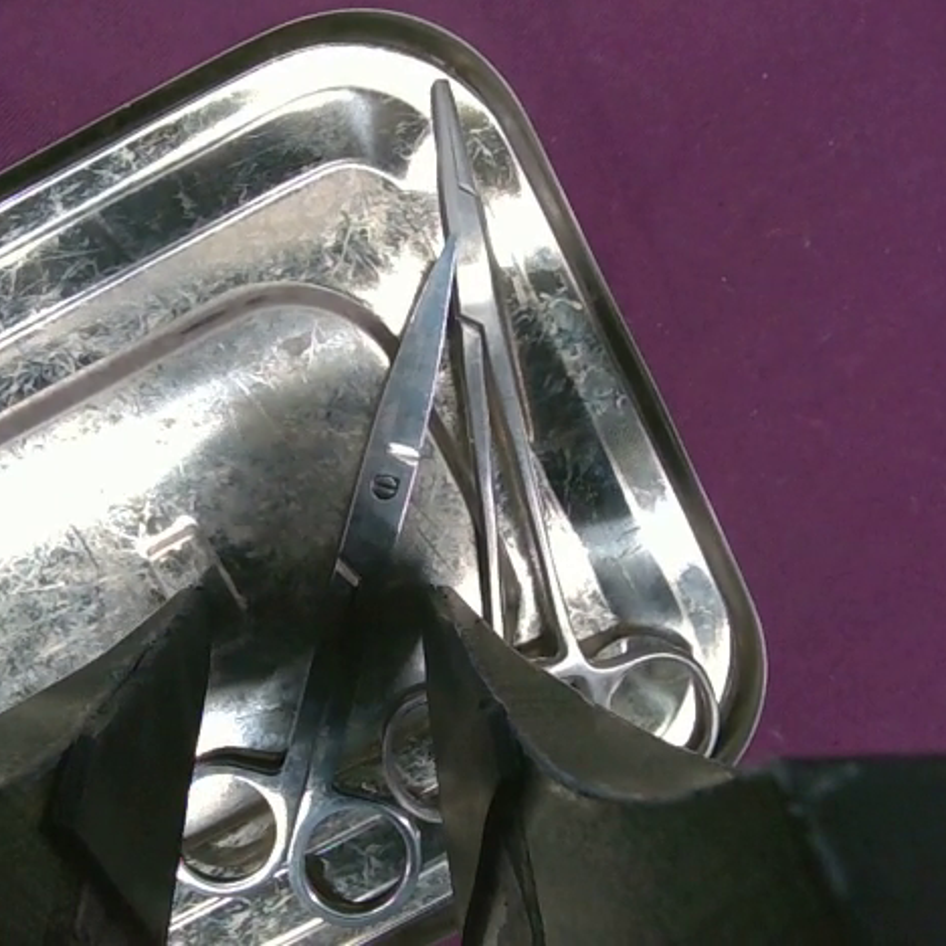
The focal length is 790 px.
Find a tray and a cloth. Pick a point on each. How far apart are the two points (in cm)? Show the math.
Tray: pixel (91, 385), depth ≈ 14.5 cm
Cloth: pixel (769, 146), depth ≈ 14.5 cm
Difference across the image ≈ 13.3 cm
Depth difference = 14.5 - 14.5 = 0.0 cm
Total distance = √(difference across the image² + depth difference²) = √(13.3² + 0.0²) = 13.3 cm
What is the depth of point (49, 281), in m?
0.14
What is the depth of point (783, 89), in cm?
14.4
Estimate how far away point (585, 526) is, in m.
0.15
